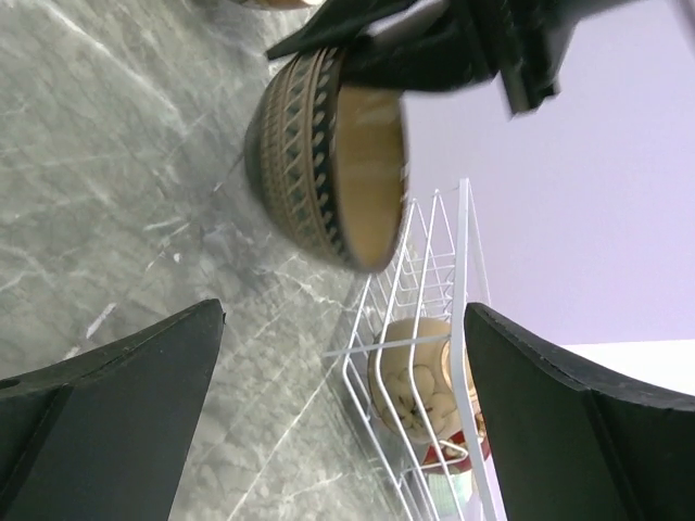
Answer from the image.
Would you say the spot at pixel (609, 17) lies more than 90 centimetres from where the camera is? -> no
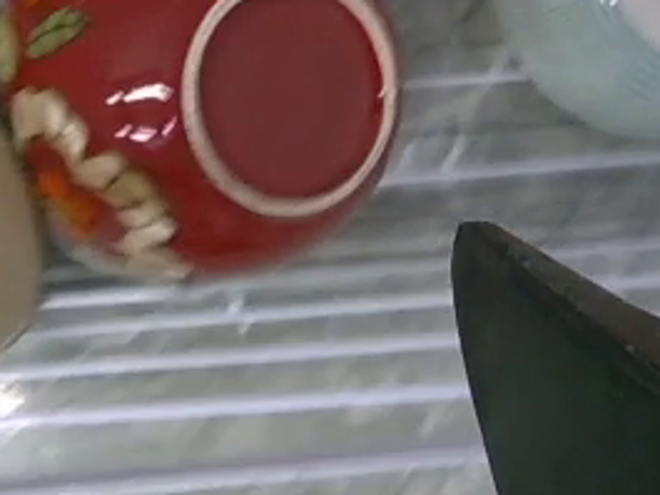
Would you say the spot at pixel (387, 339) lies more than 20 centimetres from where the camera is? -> yes
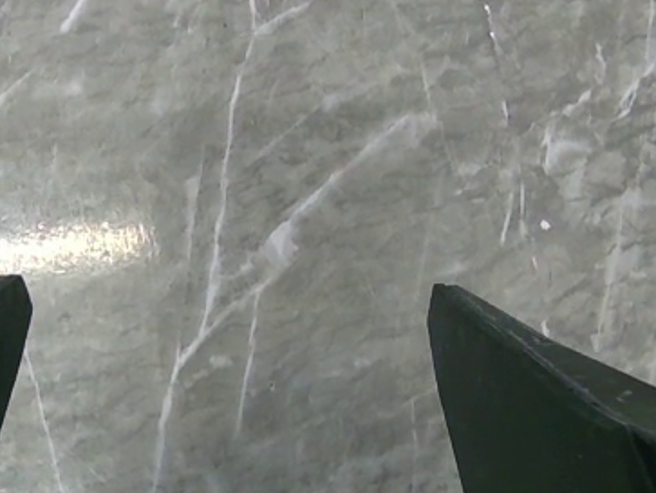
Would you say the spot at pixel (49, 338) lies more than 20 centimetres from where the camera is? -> yes
